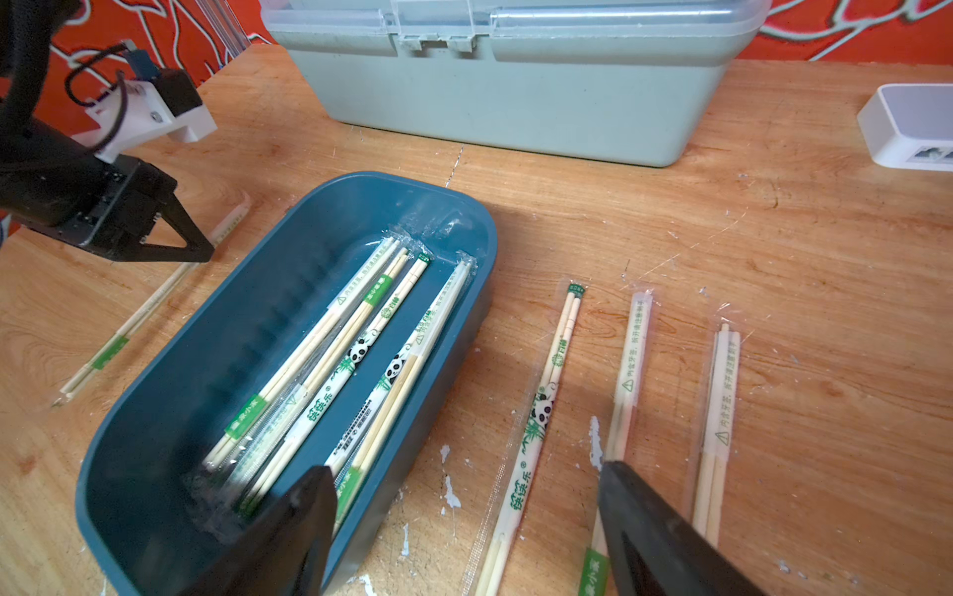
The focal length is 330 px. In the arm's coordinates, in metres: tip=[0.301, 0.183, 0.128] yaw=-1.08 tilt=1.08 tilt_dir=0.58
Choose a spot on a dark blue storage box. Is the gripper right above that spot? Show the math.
Dark blue storage box: at (217, 331)
Going straight down, the gripper lands at: (502, 511)
Error right in the picture ≈ -0.186 m
Error up in the picture ≈ 0.096 m
Picture right, in the arm's axes = (cos(yaw), sin(yaw)) = (cos(-1.08), sin(-1.08)) = (0.471, -0.882)
Picture up, in the arm's axes = (-sin(yaw), cos(yaw)) = (0.882, 0.471)
Move = error right × picture right + error up × picture up = -0.186 × (0.471, -0.882) + 0.096 × (0.882, 0.471) = (-0.003, 0.209) m
Goal = tip + move = (0.301, 0.183) + (-0.003, 0.209) = (0.298, 0.392) m
Distance to move = √((-0.003)² + 0.209²) = 0.209 m
Lined up (within 0.02 m)? 0.209 ≥ 0.02, so no
